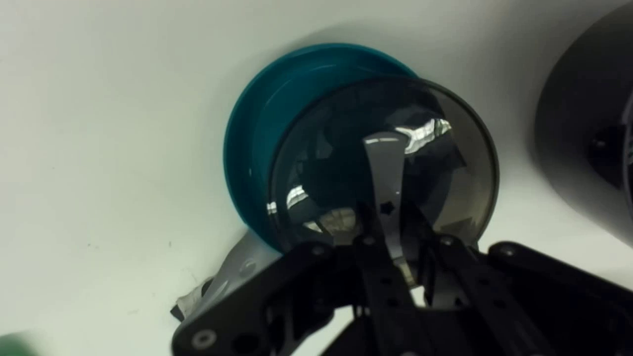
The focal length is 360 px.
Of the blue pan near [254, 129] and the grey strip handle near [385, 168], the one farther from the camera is the blue pan.
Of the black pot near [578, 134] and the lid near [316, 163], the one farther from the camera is the lid.
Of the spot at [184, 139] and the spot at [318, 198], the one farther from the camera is the spot at [184, 139].
